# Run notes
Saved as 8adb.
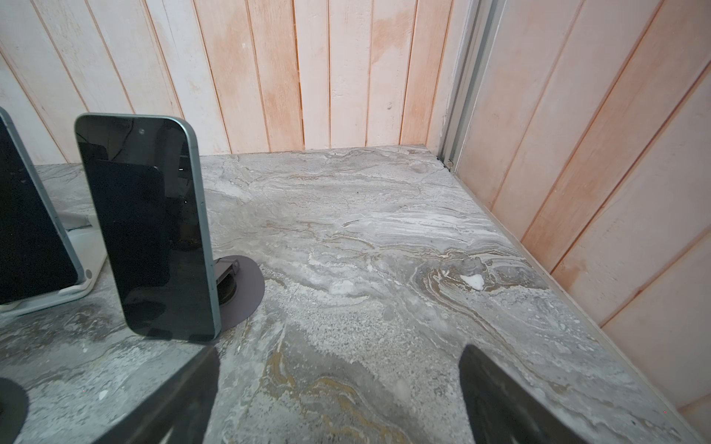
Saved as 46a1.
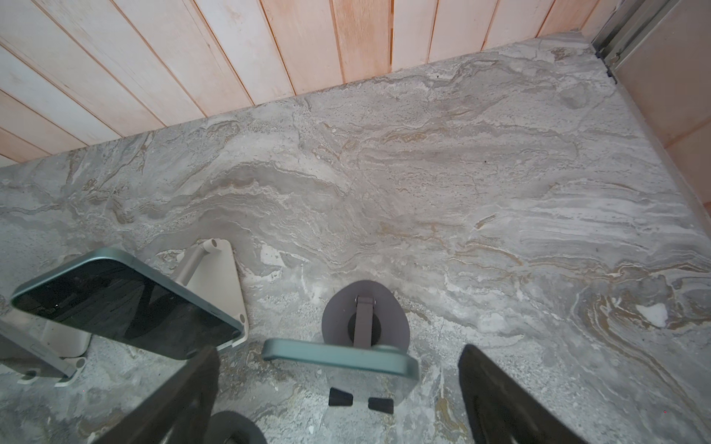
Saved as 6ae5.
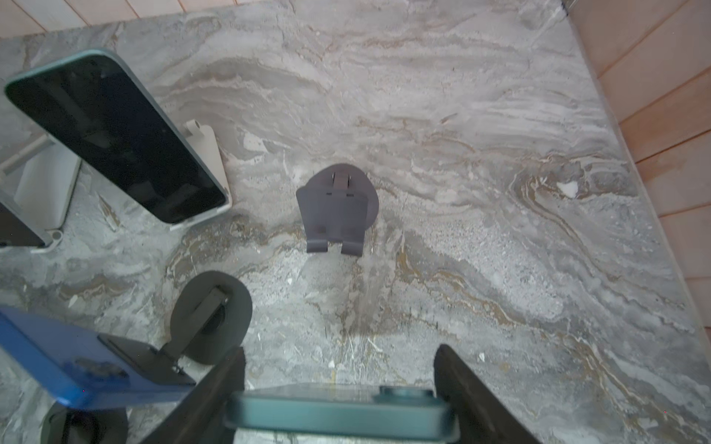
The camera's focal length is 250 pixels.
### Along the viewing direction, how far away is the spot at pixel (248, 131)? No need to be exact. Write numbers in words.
thirty-one centimetres

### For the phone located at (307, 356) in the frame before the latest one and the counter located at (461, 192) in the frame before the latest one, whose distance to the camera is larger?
the counter

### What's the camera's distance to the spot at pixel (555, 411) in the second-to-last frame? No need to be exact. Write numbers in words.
twenty centimetres

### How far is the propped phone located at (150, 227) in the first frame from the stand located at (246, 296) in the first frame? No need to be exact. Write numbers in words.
ten centimetres

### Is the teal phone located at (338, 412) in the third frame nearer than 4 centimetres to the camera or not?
no

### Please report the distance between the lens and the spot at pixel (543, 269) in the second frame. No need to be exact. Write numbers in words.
twenty-four centimetres

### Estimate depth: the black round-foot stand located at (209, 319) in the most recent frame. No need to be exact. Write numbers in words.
twenty-six centimetres

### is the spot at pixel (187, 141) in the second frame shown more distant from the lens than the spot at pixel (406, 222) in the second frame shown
yes

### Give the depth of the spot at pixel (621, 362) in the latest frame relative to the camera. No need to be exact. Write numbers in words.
twenty-three centimetres

